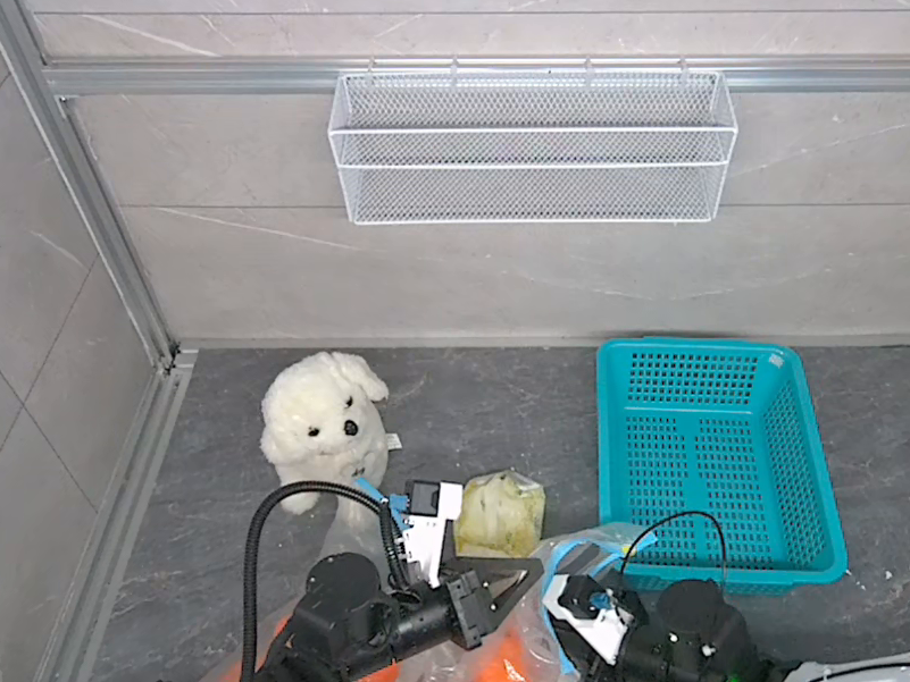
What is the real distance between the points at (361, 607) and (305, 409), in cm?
33.3
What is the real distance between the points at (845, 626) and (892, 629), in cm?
5.4
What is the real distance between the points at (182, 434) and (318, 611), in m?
0.614
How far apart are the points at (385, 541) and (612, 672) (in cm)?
25.8
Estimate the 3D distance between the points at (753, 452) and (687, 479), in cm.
10.3
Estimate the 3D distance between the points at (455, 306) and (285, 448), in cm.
40.0
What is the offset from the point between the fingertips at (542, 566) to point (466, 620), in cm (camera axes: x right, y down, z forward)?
-6.5, 2.9, -8.0
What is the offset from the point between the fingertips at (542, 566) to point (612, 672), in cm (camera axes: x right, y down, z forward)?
6.6, 9.9, 0.6
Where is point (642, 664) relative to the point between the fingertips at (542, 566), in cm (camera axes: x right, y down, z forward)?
9.1, 8.7, -0.9
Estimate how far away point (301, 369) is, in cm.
92.0
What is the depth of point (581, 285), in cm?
119.3
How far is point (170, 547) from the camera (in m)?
1.022
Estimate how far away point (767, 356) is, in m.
1.092
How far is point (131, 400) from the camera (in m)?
1.228
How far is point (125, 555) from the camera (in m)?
1.025
